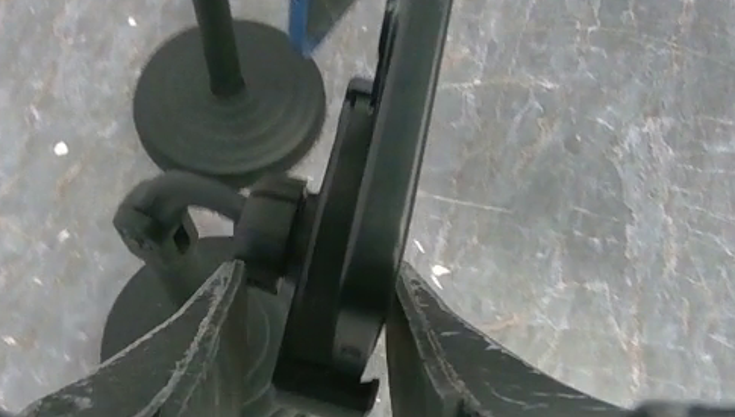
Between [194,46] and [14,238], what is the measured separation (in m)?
0.15

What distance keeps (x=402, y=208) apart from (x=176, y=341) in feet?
0.14

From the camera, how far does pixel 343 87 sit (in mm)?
399

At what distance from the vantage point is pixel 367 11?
0.43 m

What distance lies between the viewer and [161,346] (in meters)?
0.09

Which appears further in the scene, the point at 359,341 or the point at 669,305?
the point at 669,305

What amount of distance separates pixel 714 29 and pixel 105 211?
1.315 ft

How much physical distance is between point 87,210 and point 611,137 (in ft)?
1.00

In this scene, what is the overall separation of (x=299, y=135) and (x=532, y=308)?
156 mm

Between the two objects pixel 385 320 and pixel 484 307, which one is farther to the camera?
pixel 484 307

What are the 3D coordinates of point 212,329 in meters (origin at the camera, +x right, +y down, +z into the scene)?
(-0.024, 0.018, 0.099)

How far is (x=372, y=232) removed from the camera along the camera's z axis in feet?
0.36

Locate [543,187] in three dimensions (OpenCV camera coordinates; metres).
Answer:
(0.100, -0.012, 0.380)

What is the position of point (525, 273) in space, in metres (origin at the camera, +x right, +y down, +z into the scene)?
(0.084, 0.035, 0.357)

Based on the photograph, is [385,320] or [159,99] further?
[159,99]

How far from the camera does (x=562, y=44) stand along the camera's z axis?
425 mm

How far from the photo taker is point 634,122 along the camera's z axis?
0.40 m

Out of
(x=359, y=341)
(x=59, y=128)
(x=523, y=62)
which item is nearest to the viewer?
(x=359, y=341)

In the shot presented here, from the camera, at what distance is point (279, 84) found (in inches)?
14.89

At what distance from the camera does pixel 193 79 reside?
0.37 m

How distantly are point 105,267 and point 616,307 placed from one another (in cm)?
27.0

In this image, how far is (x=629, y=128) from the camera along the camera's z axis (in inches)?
15.83

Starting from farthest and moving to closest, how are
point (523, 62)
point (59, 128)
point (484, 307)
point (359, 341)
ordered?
point (523, 62) → point (59, 128) → point (484, 307) → point (359, 341)
